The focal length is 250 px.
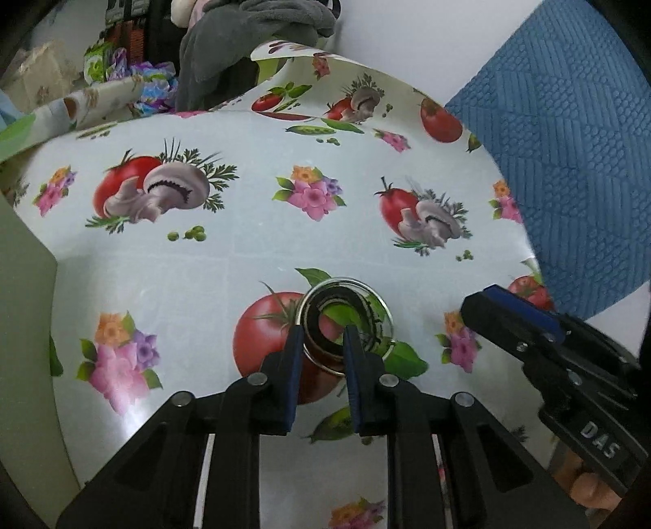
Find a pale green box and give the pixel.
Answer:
(24, 325)

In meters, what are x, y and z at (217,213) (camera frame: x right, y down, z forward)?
(-0.072, -0.038, 0.157)

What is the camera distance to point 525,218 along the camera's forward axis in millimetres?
225

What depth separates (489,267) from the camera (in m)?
0.22

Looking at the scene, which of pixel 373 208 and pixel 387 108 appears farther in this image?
pixel 387 108

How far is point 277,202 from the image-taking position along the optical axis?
0.585 ft

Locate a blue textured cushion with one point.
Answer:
(570,142)

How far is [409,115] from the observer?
0.29 m

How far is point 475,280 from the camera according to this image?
216mm

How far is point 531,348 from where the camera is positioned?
0.07 metres

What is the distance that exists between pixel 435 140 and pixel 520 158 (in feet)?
0.39

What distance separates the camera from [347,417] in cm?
12.7

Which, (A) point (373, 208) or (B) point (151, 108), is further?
(B) point (151, 108)

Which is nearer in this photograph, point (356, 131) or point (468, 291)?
point (468, 291)

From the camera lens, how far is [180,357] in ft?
0.37

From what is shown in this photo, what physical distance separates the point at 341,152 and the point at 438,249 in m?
0.13

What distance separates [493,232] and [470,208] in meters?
0.04

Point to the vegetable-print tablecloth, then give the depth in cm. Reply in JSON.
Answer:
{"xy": [243, 252], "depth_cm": 15.2}

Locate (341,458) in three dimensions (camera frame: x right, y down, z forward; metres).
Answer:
(0.010, 0.109, 0.113)

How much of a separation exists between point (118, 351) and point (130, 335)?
0.01 meters
